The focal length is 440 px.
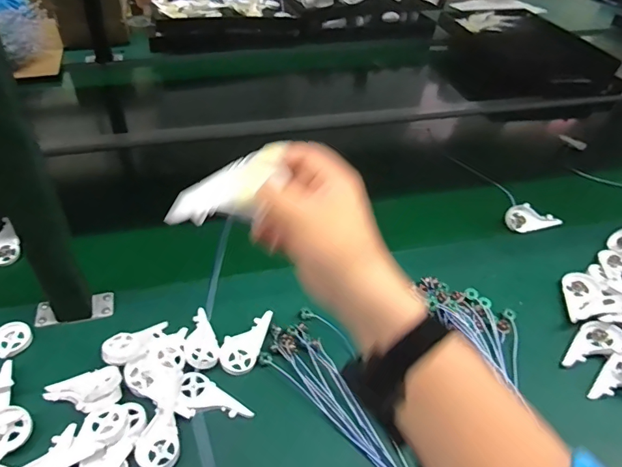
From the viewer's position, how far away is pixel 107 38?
116.9cm

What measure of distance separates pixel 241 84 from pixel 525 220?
0.967 metres

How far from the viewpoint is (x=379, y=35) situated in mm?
1444

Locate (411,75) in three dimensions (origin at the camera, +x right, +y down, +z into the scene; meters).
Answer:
(0.338, -0.547, 1.564)

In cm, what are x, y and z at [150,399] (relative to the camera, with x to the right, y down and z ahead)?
(-18.5, 19.0, 48.2)

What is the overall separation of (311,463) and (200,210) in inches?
16.14

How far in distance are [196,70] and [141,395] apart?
1090 millimetres

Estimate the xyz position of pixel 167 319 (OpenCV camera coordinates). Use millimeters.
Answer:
(-197, 116, 574)

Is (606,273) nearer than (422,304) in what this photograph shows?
No

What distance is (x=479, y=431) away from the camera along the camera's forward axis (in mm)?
272

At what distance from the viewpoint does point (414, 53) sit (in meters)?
1.515

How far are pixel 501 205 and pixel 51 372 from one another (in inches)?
29.76

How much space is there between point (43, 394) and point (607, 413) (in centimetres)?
65.4

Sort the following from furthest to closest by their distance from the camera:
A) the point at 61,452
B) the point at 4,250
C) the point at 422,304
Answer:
the point at 4,250 > the point at 61,452 > the point at 422,304

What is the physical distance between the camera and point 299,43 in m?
1.362

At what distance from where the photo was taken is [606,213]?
0.851 m

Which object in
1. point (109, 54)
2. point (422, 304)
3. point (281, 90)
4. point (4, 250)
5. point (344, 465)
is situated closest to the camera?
point (422, 304)

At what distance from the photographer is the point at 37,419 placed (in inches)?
17.72

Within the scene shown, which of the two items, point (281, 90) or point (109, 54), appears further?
point (281, 90)

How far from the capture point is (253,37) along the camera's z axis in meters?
1.277

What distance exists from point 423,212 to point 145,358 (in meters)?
0.539

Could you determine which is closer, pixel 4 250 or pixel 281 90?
pixel 4 250

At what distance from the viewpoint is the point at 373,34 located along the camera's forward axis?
1.437 metres
